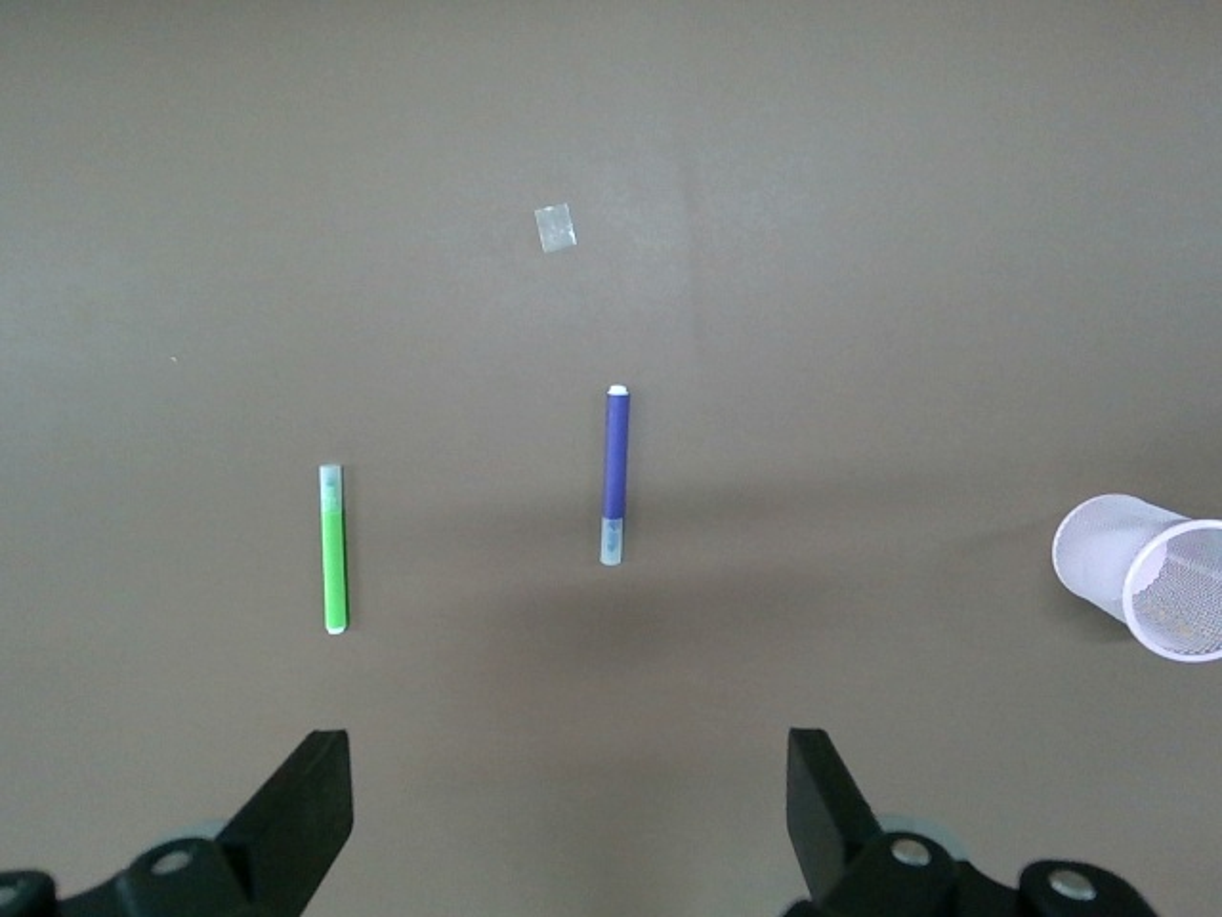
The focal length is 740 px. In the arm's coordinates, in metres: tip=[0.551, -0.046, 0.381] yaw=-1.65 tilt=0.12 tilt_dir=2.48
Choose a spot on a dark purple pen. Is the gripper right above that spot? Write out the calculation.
Dark purple pen: at (611, 476)
Spot straight below the gripper: (637, 452)
Error right in the image ~ -0.019 m
Error up in the image ~ -0.018 m
Image right, in the arm's axes = (cos(yaw), sin(yaw)) = (cos(-1.65), sin(-1.65)) = (-0.079, -0.997)
Image up, in the arm's axes = (-sin(yaw), cos(yaw)) = (0.997, -0.079)
Move = error right * image right + error up * image up = -0.019 * (-0.079, -0.997) + (-0.018) * (0.997, -0.079) = (-0.016, 0.020) m
Goal = tip + move = (0.551, -0.046) + (-0.016, 0.020) = (0.535, -0.026) m
Distance to move = sqrt((-0.016)**2 + 0.020**2) = 0.026 m
Lined up (within 0.02 m)? 0.026 >= 0.02, so no
